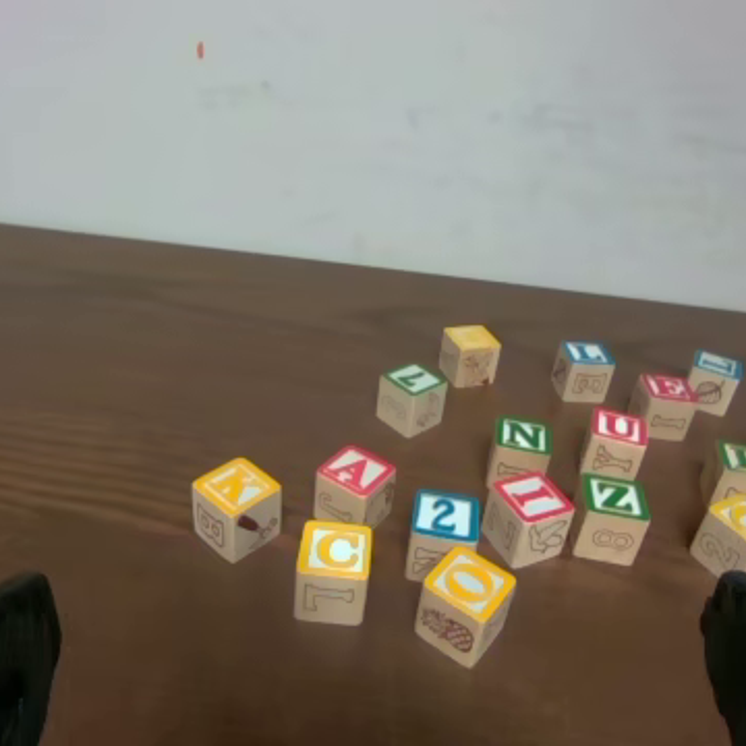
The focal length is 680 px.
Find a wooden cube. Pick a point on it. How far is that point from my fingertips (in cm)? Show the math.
Where the fingertips would meet: at (369, 612), depth ≈ 9.5 cm
Wooden cube: at (529, 508), depth ≈ 31.3 cm
Forward = object depth - fingertip depth = 31.3 - 9.5 = 21.8 cm
Right of the fingertips ≈ 7.2 cm
Down from the fingertips ≈ 2.9 cm
Distance = sqrt(forward^2 + right^2 + down^2) = sqrt(21.8^2 + 7.2^2 + 2.9^2) = 23.1 cm
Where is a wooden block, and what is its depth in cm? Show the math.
Pixel: (336, 541)
Edges: (327, 623), (338, 524)
Size in pixels = sqrt((338 - 327)^2 + (623 - 524)^2) = 100 px
Physical size ≈ 4.1 cm
Distance = focal length * physical size / size in pixels = 680 * 4.1 / 100 = 27.9 cm
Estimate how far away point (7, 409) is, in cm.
38.9
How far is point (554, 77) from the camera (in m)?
0.53
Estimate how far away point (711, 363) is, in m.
0.45
